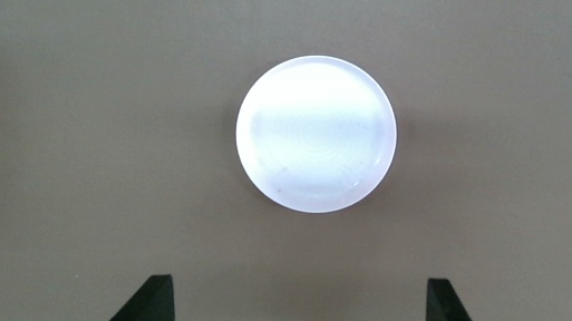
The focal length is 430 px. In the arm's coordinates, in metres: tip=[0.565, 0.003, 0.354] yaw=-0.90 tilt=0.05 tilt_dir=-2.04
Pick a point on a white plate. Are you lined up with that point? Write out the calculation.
White plate: pixel (316, 127)
Going straight down, the gripper lands at: (315, 135)
Error right in the image ≈ 0.001 m
Error up in the image ≈ 0.009 m
Image right, in the arm's axes = (cos(yaw), sin(yaw)) = (cos(-0.90), sin(-0.90)) = (0.622, -0.783)
Image up, in the arm's axes = (-sin(yaw), cos(yaw)) = (0.783, 0.622)
Move = error right × image right + error up × image up = 0.001 × (0.622, -0.783) + 0.009 × (0.783, 0.622) = (0.008, 0.005) m
Goal = tip + move = (0.565, 0.003) + (0.008, 0.005) = (0.573, 0.008) m
Length of the move = √(0.008² + 0.005²) = 0.009 m
Lined up (within 0.02 m)? 0.009 < 0.02, so yes
